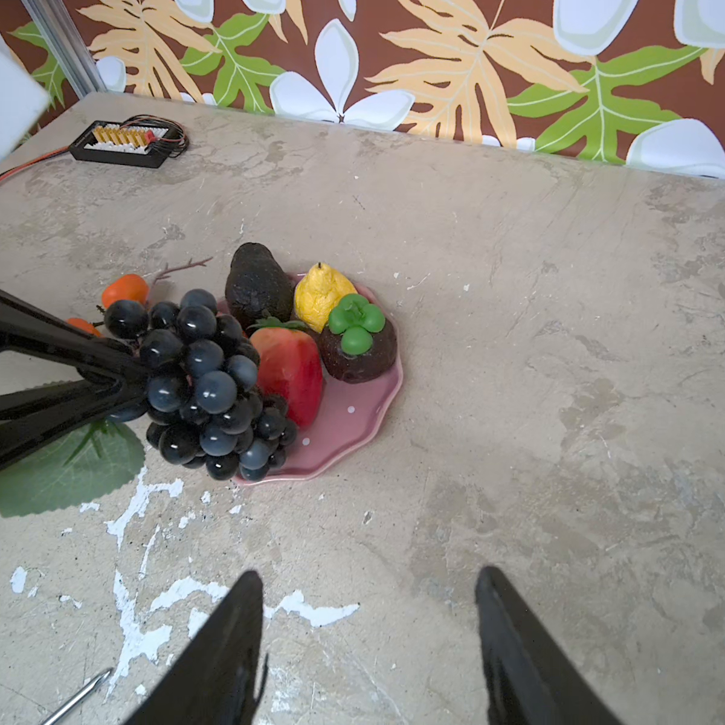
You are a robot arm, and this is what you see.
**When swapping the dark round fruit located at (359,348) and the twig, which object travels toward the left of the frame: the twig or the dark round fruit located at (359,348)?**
the dark round fruit

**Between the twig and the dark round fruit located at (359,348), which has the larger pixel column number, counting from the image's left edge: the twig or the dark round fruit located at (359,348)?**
the dark round fruit

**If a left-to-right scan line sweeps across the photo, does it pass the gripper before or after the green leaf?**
after

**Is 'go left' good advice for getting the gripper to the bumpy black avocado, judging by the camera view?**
yes

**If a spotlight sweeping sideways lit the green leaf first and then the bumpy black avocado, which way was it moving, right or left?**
right

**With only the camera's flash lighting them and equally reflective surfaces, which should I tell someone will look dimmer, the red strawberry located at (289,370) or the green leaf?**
the red strawberry

